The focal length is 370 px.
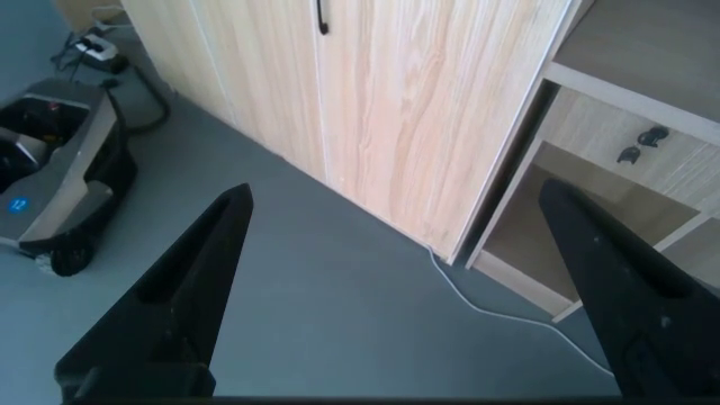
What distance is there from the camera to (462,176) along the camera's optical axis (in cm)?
80.3

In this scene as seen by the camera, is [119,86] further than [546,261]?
Yes

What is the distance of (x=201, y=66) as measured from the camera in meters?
1.121

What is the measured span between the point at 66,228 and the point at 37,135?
0.358m

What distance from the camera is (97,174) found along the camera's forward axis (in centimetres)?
104.6

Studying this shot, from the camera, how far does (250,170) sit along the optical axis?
4.194 ft

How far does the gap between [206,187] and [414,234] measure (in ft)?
2.288

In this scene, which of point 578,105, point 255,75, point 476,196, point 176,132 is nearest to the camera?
point 578,105

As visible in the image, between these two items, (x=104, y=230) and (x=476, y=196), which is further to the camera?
(x=104, y=230)

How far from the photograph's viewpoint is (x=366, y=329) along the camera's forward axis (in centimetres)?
102.0

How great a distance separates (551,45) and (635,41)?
0.162m

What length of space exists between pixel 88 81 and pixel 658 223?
186.6 centimetres

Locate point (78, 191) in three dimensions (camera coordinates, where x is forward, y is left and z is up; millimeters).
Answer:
(1000, 763, 60)

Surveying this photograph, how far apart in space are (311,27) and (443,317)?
2.647 feet

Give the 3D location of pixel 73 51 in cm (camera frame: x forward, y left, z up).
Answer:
(150.6, 117.0, 66.3)

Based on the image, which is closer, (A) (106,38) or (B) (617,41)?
(B) (617,41)

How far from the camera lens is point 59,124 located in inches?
43.59

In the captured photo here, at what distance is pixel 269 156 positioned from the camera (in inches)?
51.77

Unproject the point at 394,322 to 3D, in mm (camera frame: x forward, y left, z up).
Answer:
(1035, -90, -300)

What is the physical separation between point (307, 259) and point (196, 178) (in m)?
0.486

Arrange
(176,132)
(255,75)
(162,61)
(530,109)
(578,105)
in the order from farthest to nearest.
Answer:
(176,132) > (162,61) > (255,75) > (530,109) > (578,105)

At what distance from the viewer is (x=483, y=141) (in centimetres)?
70.9

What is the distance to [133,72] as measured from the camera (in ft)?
4.884
